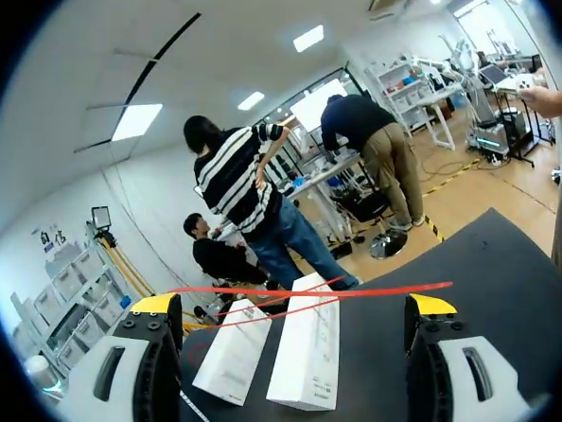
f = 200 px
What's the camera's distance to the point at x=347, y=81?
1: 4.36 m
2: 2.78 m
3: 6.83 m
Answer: 1: 4.36 m
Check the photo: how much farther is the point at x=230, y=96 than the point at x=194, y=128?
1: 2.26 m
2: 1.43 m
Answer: 1: 2.26 m
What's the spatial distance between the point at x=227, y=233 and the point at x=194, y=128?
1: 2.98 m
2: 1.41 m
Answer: 2: 1.41 m
